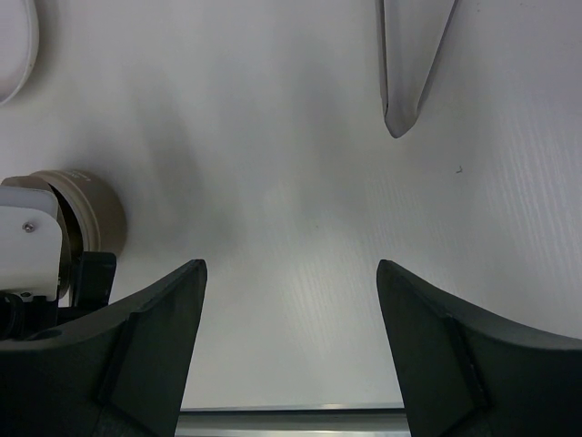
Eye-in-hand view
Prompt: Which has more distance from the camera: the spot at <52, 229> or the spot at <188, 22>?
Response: The spot at <188, 22>.

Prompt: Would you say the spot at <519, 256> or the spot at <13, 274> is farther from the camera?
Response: The spot at <519, 256>.

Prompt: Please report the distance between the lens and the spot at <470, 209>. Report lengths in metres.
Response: 0.26 meters.

